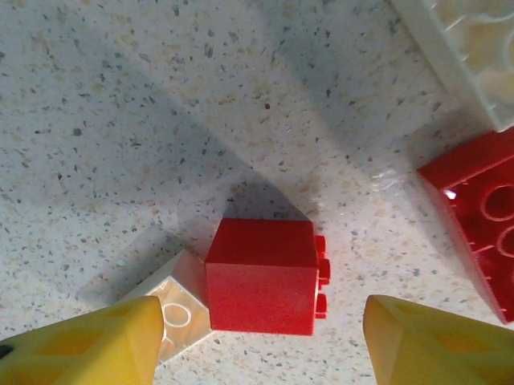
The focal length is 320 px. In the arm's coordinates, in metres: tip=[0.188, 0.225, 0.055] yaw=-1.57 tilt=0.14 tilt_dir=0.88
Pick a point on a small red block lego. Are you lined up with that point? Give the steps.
Small red block lego: at (261, 277)
Spot straight below the gripper: (267, 281)
Gap right in the image ~ -0.002 m
Gap up in the image ~ 0.002 m
Image right, in the arm's axes = (cos(yaw), sin(yaw)) = (cos(-1.57), sin(-1.57)) = (0.001, -1.000)
Image up, in the arm's axes = (-sin(yaw), cos(yaw)) = (1.000, 0.001)
Move = gap right * image right + gap up * image up = -0.002 * (0.001, -1.000) + 0.002 * (1.000, 0.001) = (0.002, 0.002) m
Target = tip + move = (0.188, 0.225) + (0.002, 0.002) = (0.190, 0.227) m
Length of the move = sqrt(0.002**2 + 0.002**2) = 0.003 m
Lined up (within 0.02 m)? 0.003 < 0.02, so yes
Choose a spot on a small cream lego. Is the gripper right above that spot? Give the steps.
Small cream lego: at (177, 309)
Spot straight below the gripper: (267, 281)
Gap right in the image ~ -0.038 m
Gap up in the image ~ -0.023 m
Image right, in the arm's axes = (cos(yaw), sin(yaw)) = (cos(-1.57), sin(-1.57)) = (0.001, -1.000)
Image up, in the arm's axes = (-sin(yaw), cos(yaw)) = (1.000, 0.001)
Move = gap right * image right + gap up * image up = -0.038 * (0.001, -1.000) + (-0.023) * (1.000, 0.001) = (-0.023, 0.038) m
Target = tip + move = (0.188, 0.225) + (-0.023, 0.038) = (0.165, 0.263) m
Length of the move = sqrt((-0.023)**2 + 0.038**2) = 0.044 m
Lined up (within 0.02 m)? 0.044 >= 0.02, so no
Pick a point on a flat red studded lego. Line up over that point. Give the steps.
Flat red studded lego: at (482, 224)
Spot straight below the gripper: (267, 281)
Gap right in the image ~ 0.071 m
Gap up in the image ~ 0.019 m
Image right, in the arm's axes = (cos(yaw), sin(yaw)) = (cos(-1.57), sin(-1.57)) = (0.001, -1.000)
Image up, in the arm's axes = (-sin(yaw), cos(yaw)) = (1.000, 0.001)
Move = gap right * image right + gap up * image up = 0.071 * (0.001, -1.000) + 0.019 * (1.000, 0.001) = (0.019, -0.071) m
Target = tip + move = (0.188, 0.225) + (0.019, -0.071) = (0.207, 0.154) m
Length of the move = sqrt(0.019**2 + (-0.071)**2) = 0.073 m
Lined up before moving (within 0.02 m)? 0.073 >= 0.02, so no
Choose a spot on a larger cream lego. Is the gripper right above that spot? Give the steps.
Larger cream lego: at (466, 56)
Spot straight below the gripper: (267, 281)
Gap right in the image ~ 0.053 m
Gap up in the image ~ 0.070 m
Image right, in the arm's axes = (cos(yaw), sin(yaw)) = (cos(-1.57), sin(-1.57)) = (0.001, -1.000)
Image up, in the arm's axes = (-sin(yaw), cos(yaw)) = (1.000, 0.001)
Move = gap right * image right + gap up * image up = 0.053 * (0.001, -1.000) + 0.070 * (1.000, 0.001) = (0.070, -0.053) m
Target = tip + move = (0.188, 0.225) + (0.070, -0.053) = (0.258, 0.172) m
Length of the move = sqrt(0.070**2 + (-0.053)**2) = 0.088 m
Lined up (within 0.02 m)? 0.088 >= 0.02, so no
